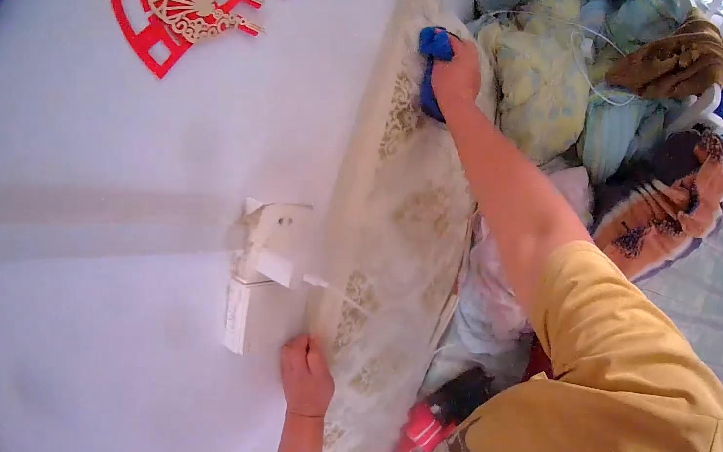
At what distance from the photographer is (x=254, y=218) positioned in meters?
0.296

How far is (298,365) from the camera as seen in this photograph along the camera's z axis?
0.386 m

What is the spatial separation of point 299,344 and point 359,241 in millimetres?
171

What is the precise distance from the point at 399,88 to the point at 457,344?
29.91 inches

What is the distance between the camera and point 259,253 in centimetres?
30.1

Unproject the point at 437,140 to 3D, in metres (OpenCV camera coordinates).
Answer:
(0.126, -0.147, 0.486)

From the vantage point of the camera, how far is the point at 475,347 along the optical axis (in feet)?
2.725

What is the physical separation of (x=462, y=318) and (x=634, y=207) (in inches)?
22.77

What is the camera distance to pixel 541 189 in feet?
0.996

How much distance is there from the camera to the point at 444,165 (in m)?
0.516

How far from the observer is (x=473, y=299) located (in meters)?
0.798

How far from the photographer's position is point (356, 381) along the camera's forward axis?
519 millimetres

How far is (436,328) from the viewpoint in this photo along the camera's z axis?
764 millimetres

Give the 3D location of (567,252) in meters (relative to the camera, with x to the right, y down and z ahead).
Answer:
(0.182, 0.020, 0.222)

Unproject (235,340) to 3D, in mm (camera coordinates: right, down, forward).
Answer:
(-147, 127, 307)

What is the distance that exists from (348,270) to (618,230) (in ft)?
1.849
